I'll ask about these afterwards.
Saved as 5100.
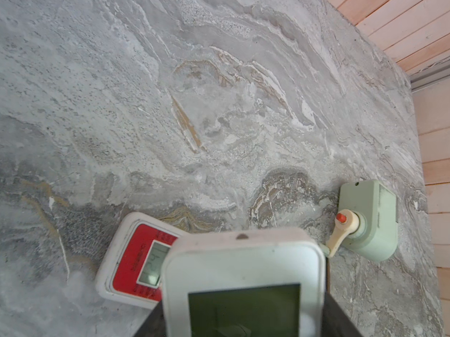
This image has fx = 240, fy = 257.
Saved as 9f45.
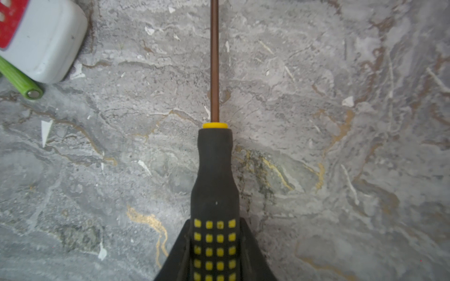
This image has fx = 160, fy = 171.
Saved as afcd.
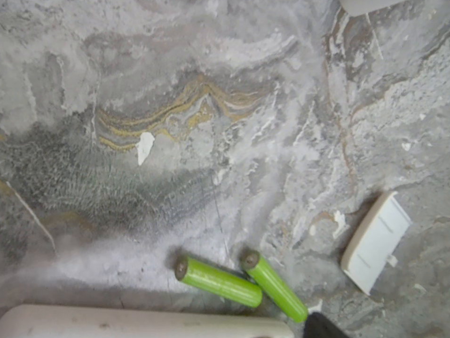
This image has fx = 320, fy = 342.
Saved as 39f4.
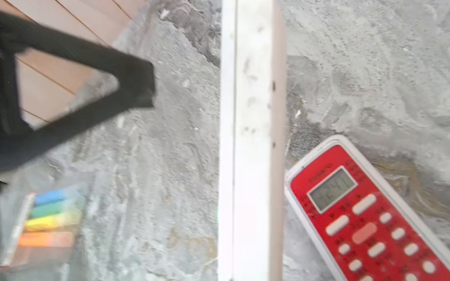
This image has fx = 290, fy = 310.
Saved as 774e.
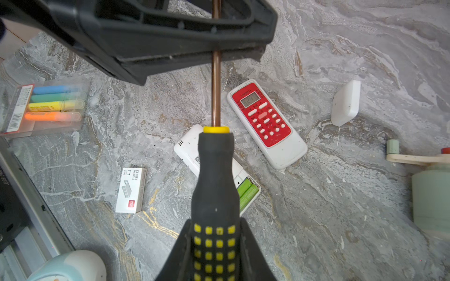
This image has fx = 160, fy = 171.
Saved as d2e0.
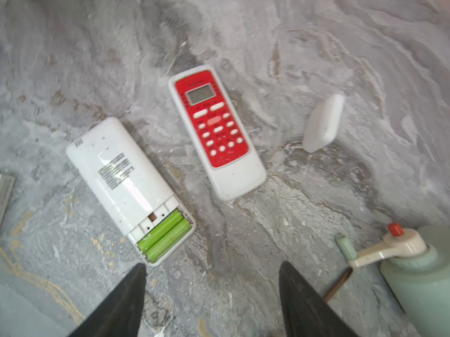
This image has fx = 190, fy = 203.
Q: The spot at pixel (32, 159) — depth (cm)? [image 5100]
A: ~16.5 centimeters
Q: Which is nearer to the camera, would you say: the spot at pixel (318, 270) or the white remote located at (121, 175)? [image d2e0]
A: the white remote located at (121, 175)
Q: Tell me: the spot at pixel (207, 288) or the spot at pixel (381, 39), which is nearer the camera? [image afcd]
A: the spot at pixel (207, 288)
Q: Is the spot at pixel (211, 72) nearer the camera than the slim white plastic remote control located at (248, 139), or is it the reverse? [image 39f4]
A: the slim white plastic remote control located at (248, 139)
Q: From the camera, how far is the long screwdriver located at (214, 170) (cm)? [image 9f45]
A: ~7.3 centimeters
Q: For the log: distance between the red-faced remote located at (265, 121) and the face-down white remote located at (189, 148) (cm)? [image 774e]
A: ~11.6 centimeters
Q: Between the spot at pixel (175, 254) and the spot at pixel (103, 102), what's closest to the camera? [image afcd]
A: the spot at pixel (103, 102)
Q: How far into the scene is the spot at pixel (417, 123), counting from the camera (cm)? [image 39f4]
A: ~17.1 centimeters
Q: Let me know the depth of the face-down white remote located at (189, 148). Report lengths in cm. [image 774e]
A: ~22.6 centimeters
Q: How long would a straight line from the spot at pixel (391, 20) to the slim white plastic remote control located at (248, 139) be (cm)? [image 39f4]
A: ~21.4 centimeters
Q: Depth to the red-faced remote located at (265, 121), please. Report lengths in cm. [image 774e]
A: ~22.6 centimeters
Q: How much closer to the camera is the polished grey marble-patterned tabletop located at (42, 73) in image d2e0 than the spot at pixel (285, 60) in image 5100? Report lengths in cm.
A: 13.8 centimeters
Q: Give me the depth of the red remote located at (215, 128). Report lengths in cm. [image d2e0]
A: ~18.6 centimeters
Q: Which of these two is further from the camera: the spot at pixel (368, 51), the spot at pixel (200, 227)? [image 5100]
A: the spot at pixel (368, 51)
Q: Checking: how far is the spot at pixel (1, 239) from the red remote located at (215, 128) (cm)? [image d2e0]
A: ~20.9 centimeters
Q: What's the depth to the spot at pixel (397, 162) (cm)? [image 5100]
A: ~46.2 centimeters
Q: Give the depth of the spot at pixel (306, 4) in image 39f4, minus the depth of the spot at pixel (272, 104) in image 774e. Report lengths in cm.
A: 4.4 centimeters
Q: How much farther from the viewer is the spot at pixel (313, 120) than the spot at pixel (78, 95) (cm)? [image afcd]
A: ~6.4 centimeters
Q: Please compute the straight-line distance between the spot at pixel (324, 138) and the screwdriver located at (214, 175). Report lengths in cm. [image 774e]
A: ~22.3 centimeters
